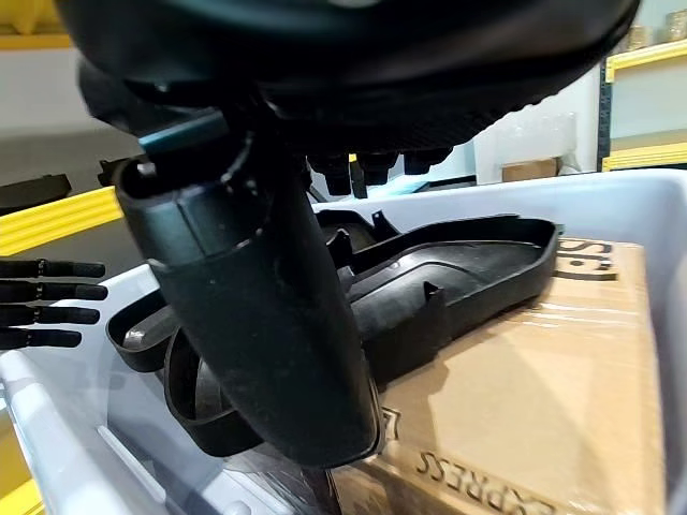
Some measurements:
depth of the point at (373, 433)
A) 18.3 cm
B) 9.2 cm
B) 9.2 cm
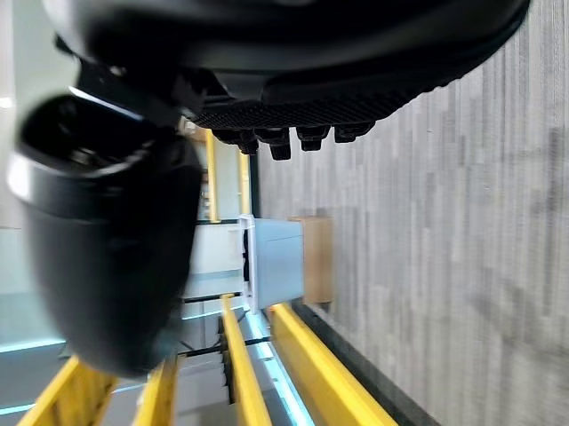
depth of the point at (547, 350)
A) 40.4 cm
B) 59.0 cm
B) 59.0 cm
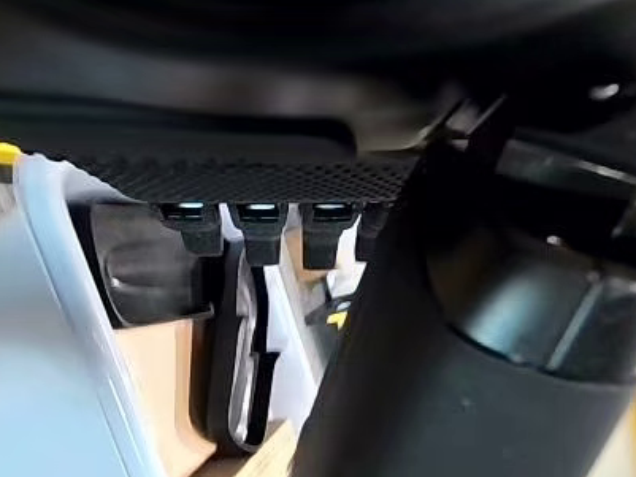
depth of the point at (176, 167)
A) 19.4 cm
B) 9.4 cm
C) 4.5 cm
B) 9.4 cm
